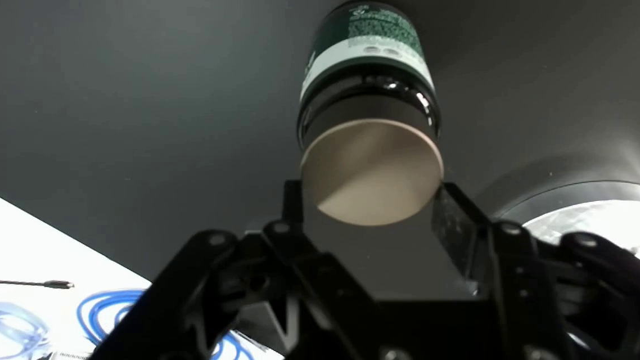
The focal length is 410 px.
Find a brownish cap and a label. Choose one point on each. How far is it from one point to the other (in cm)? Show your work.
Brownish cap: at (374, 174), depth: about 15.8 cm
Label: at (382, 27), depth: about 19.6 cm
Offset in the image plane: about 6.9 cm
Depth offset = 19.6 - 15.8 = 3.8 cm
Straight-line distance = sqrt(offset in the image plane^2 + depth offset^2) = sqrt(6.9^2 + 3.8^2) = 7.9 cm
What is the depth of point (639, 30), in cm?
22.3
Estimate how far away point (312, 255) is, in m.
0.104
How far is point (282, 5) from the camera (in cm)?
23.6
